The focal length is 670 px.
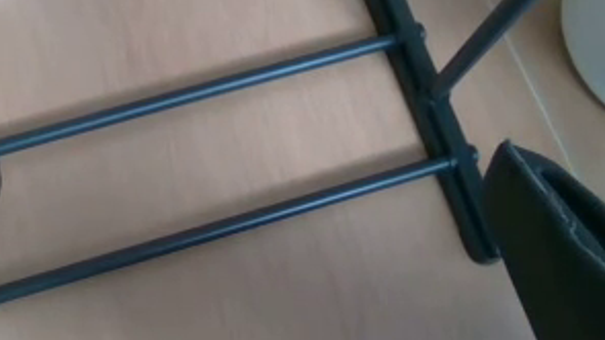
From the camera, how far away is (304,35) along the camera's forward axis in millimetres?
863

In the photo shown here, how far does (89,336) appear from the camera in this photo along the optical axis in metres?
0.701

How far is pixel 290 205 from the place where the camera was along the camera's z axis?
774 millimetres

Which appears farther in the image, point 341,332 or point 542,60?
point 542,60

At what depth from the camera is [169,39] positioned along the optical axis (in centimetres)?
82.9

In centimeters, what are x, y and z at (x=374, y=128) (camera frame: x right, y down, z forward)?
(8.3, -5.1, 83.8)

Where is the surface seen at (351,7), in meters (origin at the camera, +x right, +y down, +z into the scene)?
(0.058, -0.208, 0.887)

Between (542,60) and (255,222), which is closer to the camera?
(255,222)

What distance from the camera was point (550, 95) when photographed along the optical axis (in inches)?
35.24

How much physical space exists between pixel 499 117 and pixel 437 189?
0.127 m

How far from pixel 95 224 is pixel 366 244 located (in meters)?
0.311

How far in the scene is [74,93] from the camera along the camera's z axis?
2.574 ft

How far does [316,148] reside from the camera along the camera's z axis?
2.683ft

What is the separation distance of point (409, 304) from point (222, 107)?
1.033ft

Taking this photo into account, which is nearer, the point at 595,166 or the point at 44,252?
the point at 44,252

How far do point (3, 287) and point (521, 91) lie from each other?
664mm

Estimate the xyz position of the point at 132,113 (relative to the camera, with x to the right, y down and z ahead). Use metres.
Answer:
(-0.201, -0.067, 0.773)

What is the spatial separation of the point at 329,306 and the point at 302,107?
0.791 ft

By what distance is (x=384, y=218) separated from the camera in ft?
2.639

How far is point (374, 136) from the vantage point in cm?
83.5

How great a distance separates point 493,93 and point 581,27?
12.1 cm
